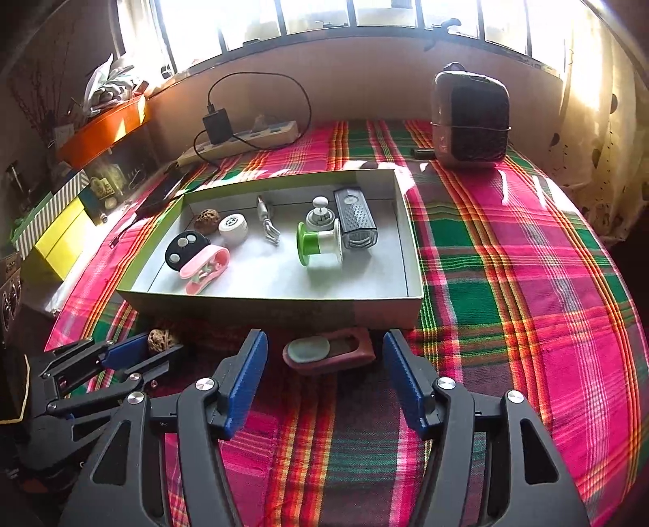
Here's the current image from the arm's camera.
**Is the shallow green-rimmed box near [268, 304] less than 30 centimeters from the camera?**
Yep.

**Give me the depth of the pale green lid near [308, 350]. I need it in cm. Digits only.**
12.8

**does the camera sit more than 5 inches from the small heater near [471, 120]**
Yep.

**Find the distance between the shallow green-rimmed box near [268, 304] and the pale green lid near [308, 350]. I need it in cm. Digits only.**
3.5

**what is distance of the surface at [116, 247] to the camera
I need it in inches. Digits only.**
11.2

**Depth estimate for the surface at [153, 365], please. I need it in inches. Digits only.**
4.7

